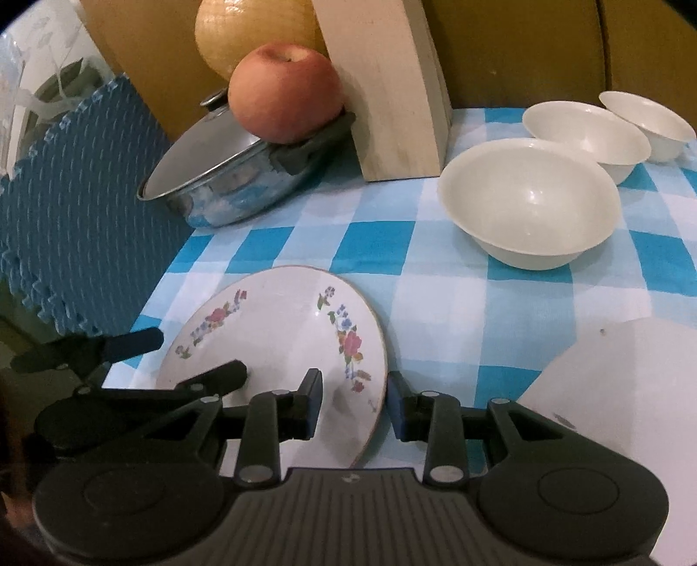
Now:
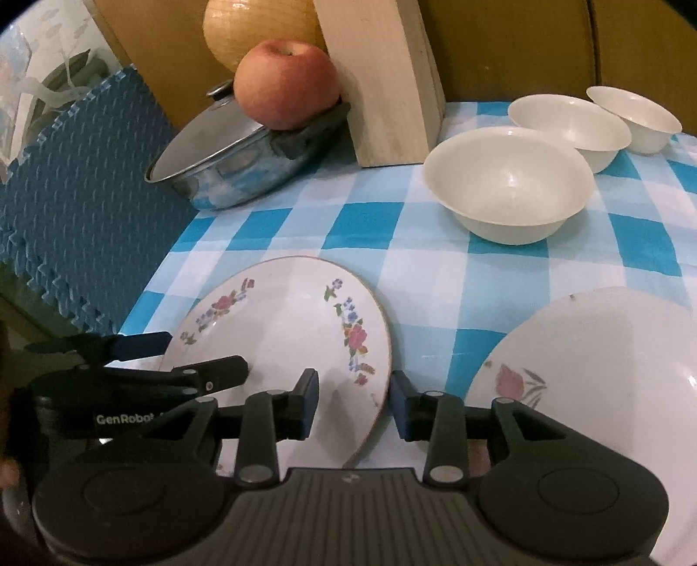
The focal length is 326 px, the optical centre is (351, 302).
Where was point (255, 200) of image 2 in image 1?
[254, 217]
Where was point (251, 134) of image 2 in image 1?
[248, 148]
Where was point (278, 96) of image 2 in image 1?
[276, 107]
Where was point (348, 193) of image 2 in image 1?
[354, 210]
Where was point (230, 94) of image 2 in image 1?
[224, 104]
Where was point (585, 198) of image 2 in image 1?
[613, 221]
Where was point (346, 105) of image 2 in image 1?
[350, 115]
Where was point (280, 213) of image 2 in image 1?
[282, 231]
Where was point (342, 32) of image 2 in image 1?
[344, 35]
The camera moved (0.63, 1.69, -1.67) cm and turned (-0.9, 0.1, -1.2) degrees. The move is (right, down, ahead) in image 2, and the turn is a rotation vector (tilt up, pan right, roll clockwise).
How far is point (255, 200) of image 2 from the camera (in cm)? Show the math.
Same point in image 1: (254, 217)
Lens distortion: too large to triangulate
Depth ≈ 33.5 cm
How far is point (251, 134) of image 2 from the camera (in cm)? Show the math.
Same point in image 1: (248, 148)
Lens distortion: too large to triangulate
Depth ≈ 24.7 cm
